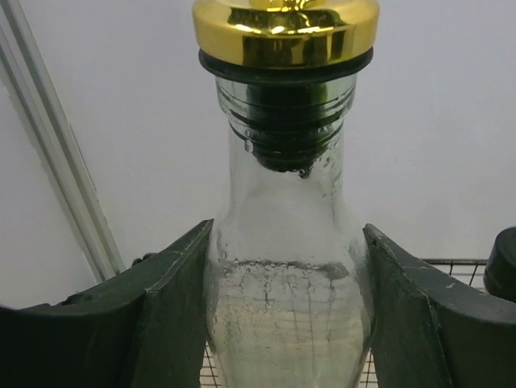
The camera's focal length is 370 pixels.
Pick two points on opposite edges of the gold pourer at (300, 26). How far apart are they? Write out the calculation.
Physical size ≈ 3.5 cm
Opposite edges: (194, 26), (376, 26)
Apparent size = 376 - 194 = 182 px
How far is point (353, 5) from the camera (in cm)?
6.5
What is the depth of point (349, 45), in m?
0.067
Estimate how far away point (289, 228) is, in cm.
9.0
